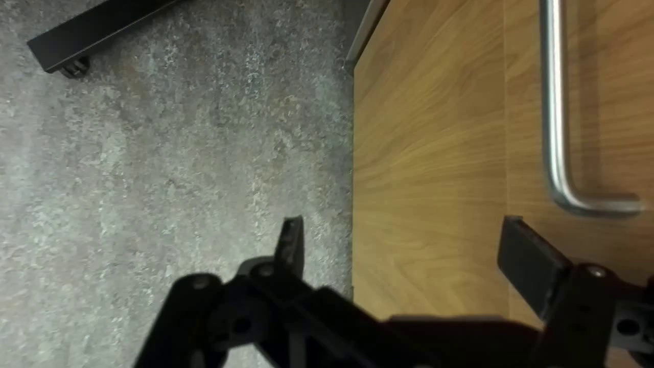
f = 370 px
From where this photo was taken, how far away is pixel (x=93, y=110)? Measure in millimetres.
838 millimetres.
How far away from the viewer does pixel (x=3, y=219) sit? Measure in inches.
32 inches.
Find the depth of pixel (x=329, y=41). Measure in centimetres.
90 centimetres.
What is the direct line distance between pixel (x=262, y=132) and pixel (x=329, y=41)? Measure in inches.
11 inches.
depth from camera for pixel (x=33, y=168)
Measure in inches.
32 inches.
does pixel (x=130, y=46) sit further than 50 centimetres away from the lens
Yes.
